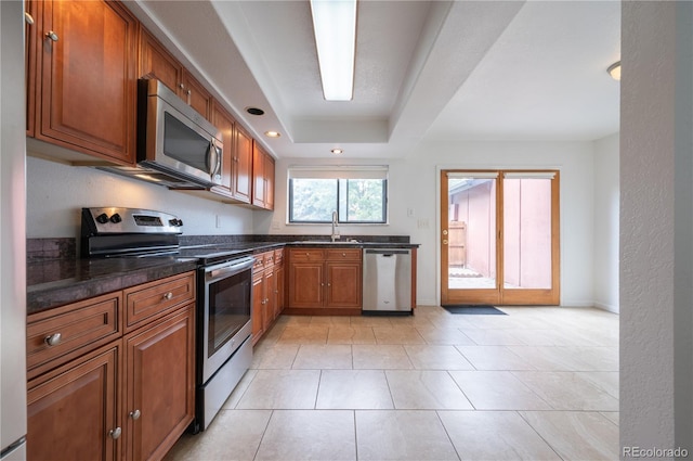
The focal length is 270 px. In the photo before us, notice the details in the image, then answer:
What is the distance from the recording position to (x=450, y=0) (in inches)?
52.0

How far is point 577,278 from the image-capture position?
398cm

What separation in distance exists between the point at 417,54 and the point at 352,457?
2.46m

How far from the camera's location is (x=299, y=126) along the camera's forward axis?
329cm

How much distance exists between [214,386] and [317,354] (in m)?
0.95

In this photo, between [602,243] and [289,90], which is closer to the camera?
[289,90]

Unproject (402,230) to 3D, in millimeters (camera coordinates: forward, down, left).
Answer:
(4027, 0, -820)

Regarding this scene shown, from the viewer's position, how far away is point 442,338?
8.77 ft

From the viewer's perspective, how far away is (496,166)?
3.99 metres

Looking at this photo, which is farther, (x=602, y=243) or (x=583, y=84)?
(x=602, y=243)

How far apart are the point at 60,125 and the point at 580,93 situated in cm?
391

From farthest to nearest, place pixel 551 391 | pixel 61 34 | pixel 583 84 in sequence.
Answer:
pixel 583 84
pixel 551 391
pixel 61 34

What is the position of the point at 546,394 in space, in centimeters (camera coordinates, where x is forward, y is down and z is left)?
(176, 105, -128)

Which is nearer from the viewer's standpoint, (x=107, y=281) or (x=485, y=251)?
(x=107, y=281)

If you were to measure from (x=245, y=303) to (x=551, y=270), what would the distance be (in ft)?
13.9

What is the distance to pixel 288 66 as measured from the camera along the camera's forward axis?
2.27 meters

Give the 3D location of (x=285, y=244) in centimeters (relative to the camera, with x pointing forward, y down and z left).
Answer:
(341, 18, 76)

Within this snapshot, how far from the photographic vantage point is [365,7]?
1.65 meters

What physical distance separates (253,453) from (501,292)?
3811 mm

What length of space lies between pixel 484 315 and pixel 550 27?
2.99m

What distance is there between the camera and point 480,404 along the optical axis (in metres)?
1.65

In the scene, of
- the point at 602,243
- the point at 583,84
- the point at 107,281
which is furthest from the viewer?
the point at 602,243

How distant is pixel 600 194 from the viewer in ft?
12.8
